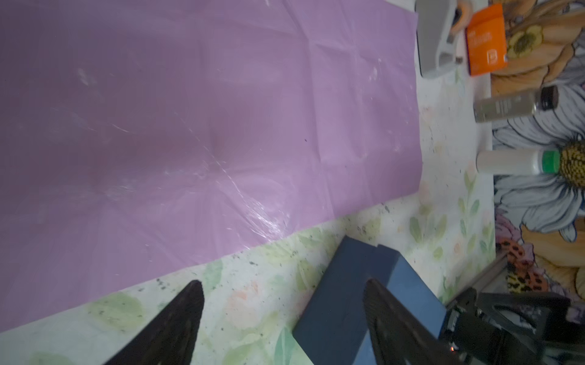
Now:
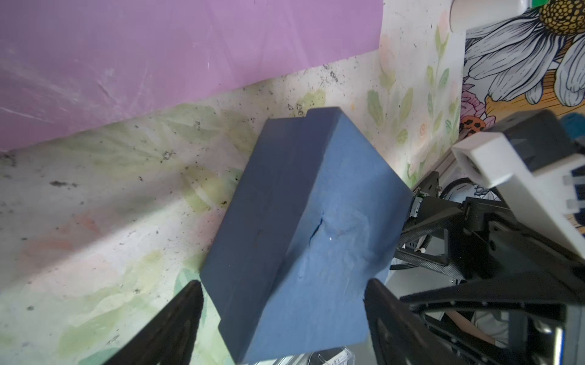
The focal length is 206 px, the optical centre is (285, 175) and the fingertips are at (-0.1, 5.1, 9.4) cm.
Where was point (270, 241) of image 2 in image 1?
[354, 325]
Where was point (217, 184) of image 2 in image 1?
[312, 273]
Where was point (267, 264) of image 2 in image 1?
[352, 339]
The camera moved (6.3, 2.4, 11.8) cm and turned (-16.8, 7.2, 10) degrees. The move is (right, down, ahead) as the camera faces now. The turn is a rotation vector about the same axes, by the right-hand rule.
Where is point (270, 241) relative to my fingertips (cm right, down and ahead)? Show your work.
Same point in image 1: (354, 325)
Lens distortion: small
With the camera's turn undone = (354, 325) rotated by (16.8, -7.2, -10) degrees = (335, 235)
Shift in x = 335 - 270 = 65 px
Pixels from centre = 335 - 285 = 50 px
Depth = (focal length * move right - pixels from centre * move ahead) / shift = (206 * 6.3 - 50 * 11.8) / 65 = (1297.8 - 590) / 65 = 707.8 / 65 = 10.9 cm
Right of the camera ~ -0.8 cm
Down from the camera ~ 3.3 cm
From the fingertips = (right, down, depth) - fingertips = (-0.8, 3.3, 10.9) - (-0.1, 5.1, 9.4) = (-0.7, -1.8, 1.5) cm
Would closing now pinch that exact spot? no
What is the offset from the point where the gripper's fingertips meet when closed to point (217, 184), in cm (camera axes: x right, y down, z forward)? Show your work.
Same point in image 1: (312, 273)
Lens distortion: small
With the camera's turn undone = (312, 273) rotated by (16.8, -7.2, -10) degrees = (295, 203)
Shift in x = 295 - 217 = 78 px
Pixels from centre = 295 - 285 = 10 px
Depth = (focal length * move right - pixels from centre * move ahead) / shift = (206 * 6.3 - 10 * 11.8) / 78 = (1297.8 - 118) / 78 = 1179.8 / 78 = 15.1 cm
Right of the camera = (x - centre x) * depth / focal length = (217 - 285) * 15.1 / 206 = -5.0 cm
Down from the camera = (y - centre y) * depth / focal length = (184 - 175) * 15.1 / 206 = 0.7 cm
From the fingertips = (right, down, depth) - fingertips = (-5.0, 0.7, 15.1) - (-0.1, 5.1, 9.4) = (-4.9, -4.4, 5.7) cm
Would closing now pinch that exact spot? no
